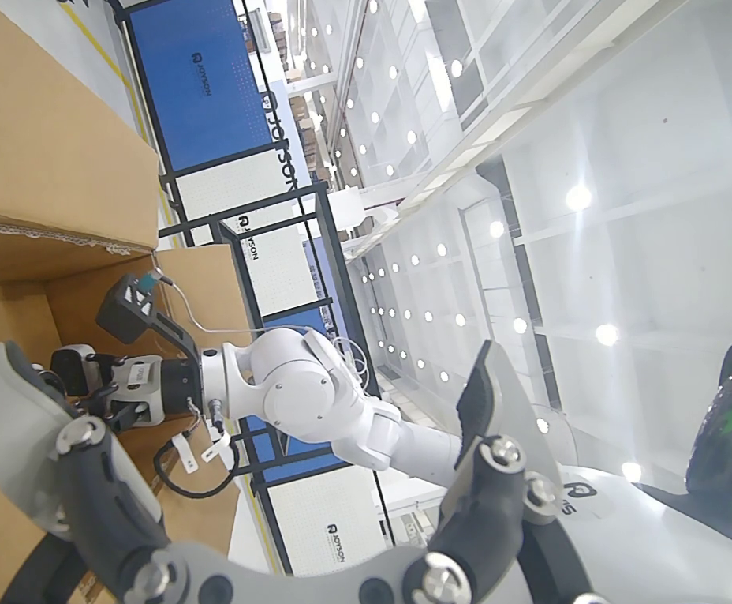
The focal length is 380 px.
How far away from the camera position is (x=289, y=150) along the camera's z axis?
10.735ft

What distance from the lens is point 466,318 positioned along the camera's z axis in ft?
21.781

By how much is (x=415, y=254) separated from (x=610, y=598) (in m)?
6.795

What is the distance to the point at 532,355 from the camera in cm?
581.3

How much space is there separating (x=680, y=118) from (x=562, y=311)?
2357 mm

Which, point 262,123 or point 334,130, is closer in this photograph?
point 262,123

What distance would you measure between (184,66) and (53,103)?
11.386 feet

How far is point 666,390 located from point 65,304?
221.61 inches

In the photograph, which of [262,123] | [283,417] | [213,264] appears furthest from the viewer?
[262,123]

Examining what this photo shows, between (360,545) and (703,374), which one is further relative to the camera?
(703,374)

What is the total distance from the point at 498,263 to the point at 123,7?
538.3 cm

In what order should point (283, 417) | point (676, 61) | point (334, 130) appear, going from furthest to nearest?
point (334, 130)
point (676, 61)
point (283, 417)

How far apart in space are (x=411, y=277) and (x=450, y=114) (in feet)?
8.645

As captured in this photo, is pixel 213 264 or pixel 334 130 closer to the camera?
pixel 213 264

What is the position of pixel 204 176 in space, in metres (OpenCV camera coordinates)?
(-1.324, -1.048, 3.008)

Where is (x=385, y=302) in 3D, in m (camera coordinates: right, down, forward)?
(0.342, 0.006, 7.188)

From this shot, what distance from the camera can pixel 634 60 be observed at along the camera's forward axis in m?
4.432

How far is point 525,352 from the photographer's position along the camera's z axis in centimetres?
588.7

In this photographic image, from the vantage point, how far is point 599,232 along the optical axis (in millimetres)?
4691

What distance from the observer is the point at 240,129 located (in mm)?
3062

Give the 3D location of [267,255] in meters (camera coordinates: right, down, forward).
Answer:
(-0.824, -0.395, 3.140)

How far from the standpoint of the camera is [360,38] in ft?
19.891

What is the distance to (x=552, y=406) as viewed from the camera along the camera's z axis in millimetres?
5751
